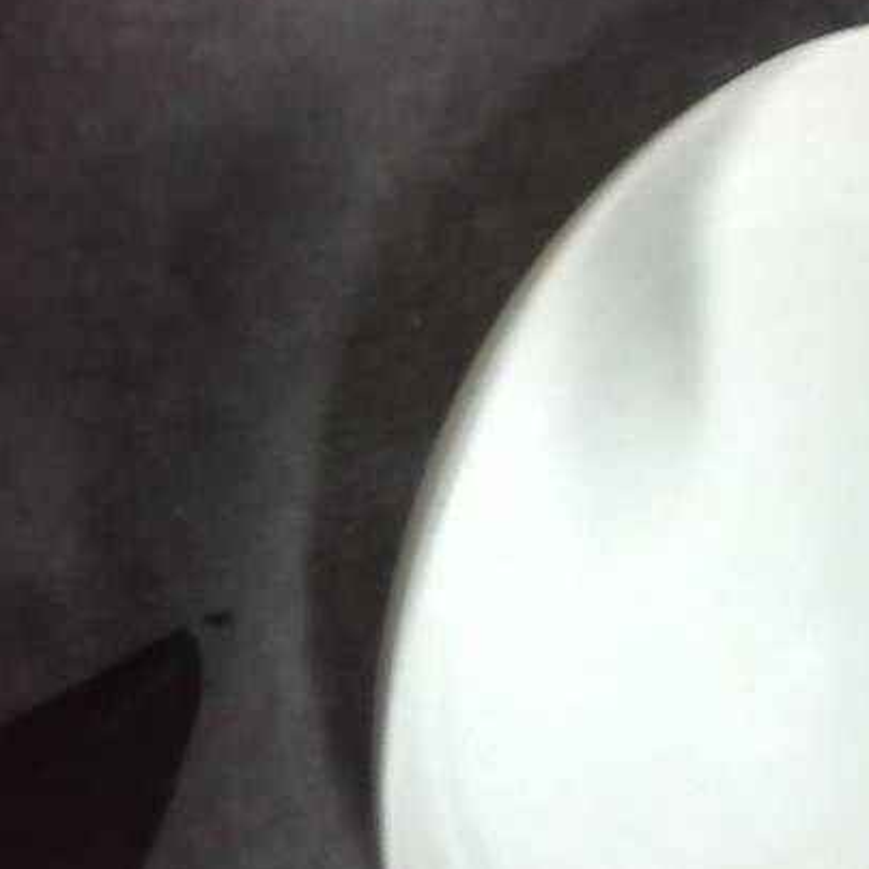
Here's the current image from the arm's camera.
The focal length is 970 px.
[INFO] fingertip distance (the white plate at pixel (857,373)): 9.5 cm.
